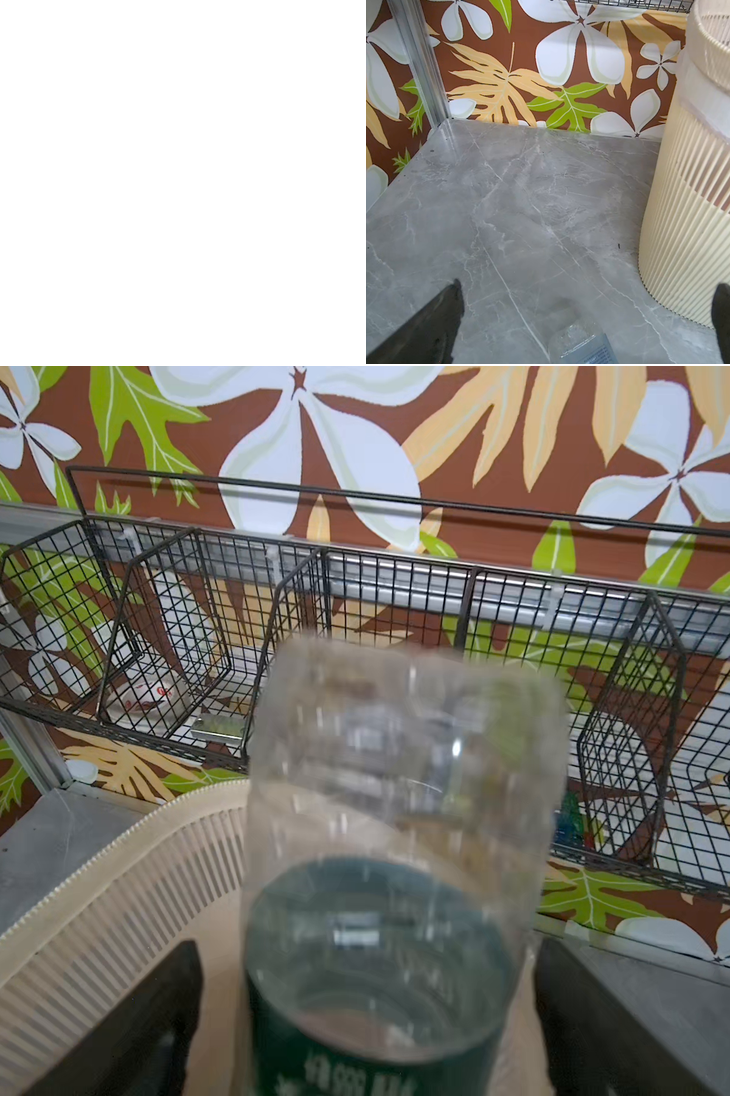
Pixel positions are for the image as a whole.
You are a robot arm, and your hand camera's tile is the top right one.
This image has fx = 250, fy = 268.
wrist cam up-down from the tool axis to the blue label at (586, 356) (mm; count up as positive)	-180
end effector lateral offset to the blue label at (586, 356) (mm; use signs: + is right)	+2
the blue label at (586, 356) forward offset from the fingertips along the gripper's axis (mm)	75
